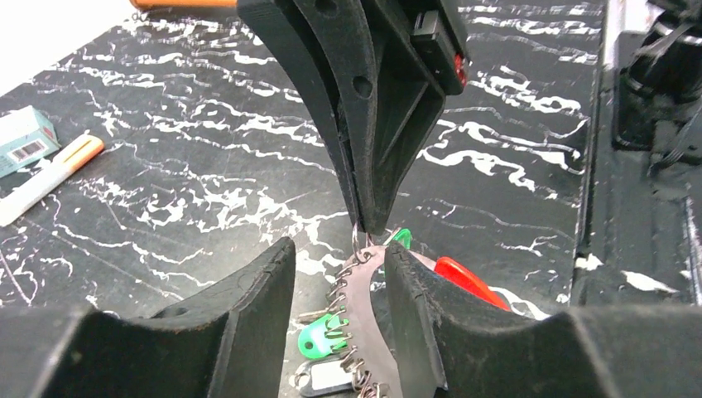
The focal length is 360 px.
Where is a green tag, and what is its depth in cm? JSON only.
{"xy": [315, 346], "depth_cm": 23.2}
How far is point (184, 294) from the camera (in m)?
0.27
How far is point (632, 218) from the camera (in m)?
0.27
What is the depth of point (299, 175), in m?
0.33
